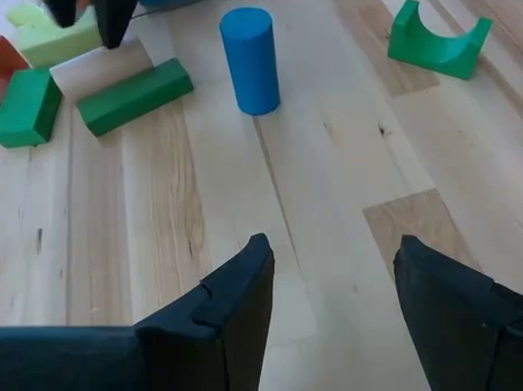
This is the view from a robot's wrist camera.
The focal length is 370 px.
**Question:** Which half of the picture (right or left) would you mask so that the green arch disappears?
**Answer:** right

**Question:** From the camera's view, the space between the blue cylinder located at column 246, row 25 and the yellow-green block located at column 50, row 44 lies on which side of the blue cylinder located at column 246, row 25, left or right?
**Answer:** left

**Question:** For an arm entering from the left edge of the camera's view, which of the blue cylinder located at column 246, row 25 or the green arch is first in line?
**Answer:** the blue cylinder

